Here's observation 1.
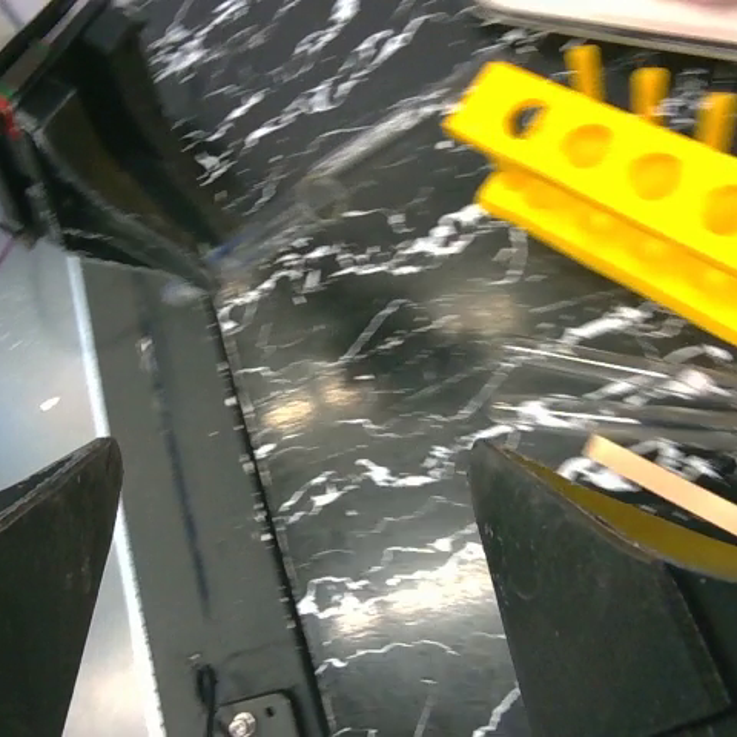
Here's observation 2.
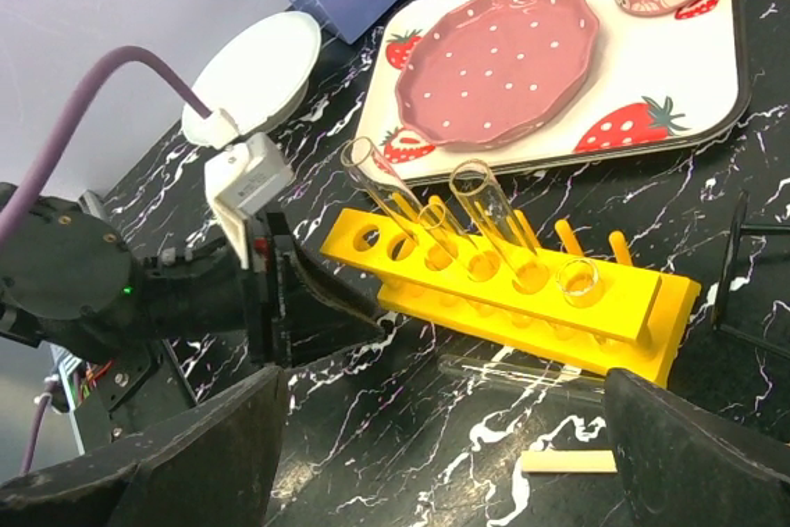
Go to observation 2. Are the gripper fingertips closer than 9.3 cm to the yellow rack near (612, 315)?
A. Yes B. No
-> B.
